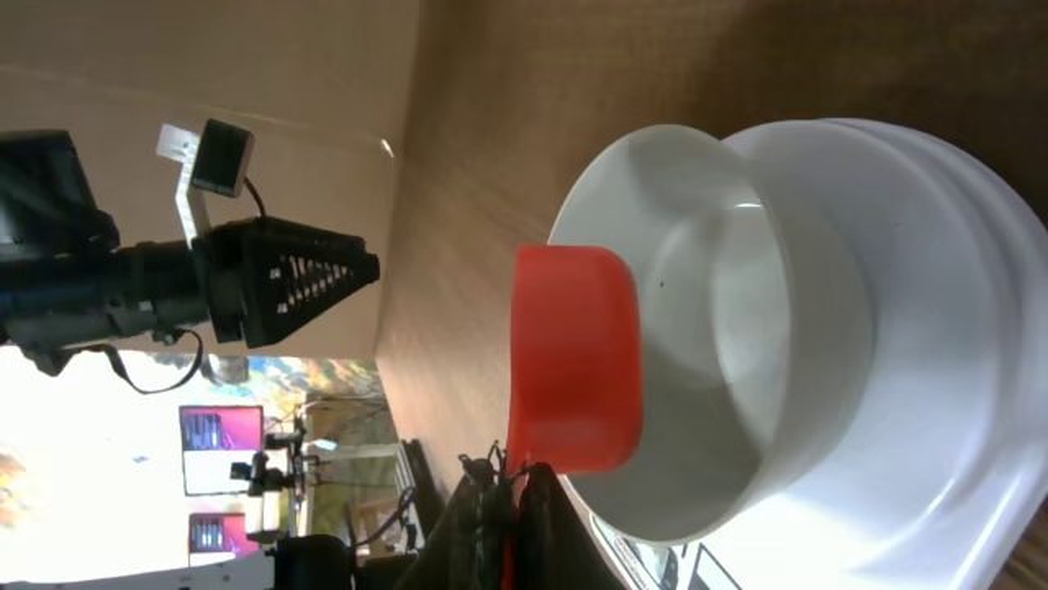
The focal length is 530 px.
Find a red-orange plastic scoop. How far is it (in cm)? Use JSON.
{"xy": [577, 403], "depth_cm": 11.4}
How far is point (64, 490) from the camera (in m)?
2.330
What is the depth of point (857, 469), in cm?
14.0
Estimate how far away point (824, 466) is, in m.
0.147
